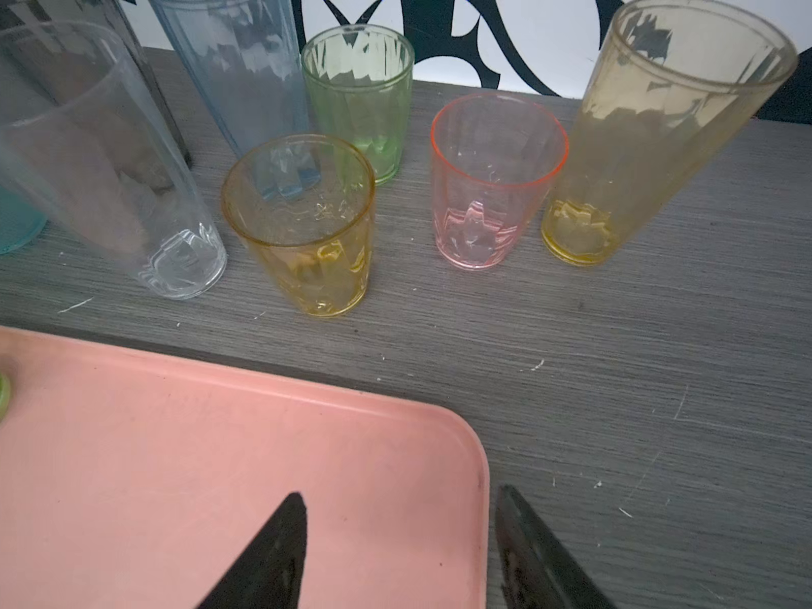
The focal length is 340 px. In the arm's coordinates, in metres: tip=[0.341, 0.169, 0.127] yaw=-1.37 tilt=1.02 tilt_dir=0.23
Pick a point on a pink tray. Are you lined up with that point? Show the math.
Pink tray: at (144, 455)
Spot straight below the gripper: (408, 516)
Error right in the image ≈ -0.159 m
Error up in the image ≈ 0.030 m
Image right, in the arm's axes = (cos(yaw), sin(yaw)) = (cos(-1.37), sin(-1.37)) = (0.199, -0.980)
Image up, in the arm's axes = (-sin(yaw), cos(yaw)) = (0.980, 0.199)
Move = error right × image right + error up × image up = -0.159 × (0.199, -0.980) + 0.030 × (0.980, 0.199) = (-0.002, 0.162) m
Target = tip + move = (0.341, 0.169) + (-0.002, 0.162) = (0.339, 0.331) m
Distance to move = √((-0.002)² + 0.162²) = 0.162 m
Lined up (within 0.02 m)? 0.162 ≥ 0.02, so no
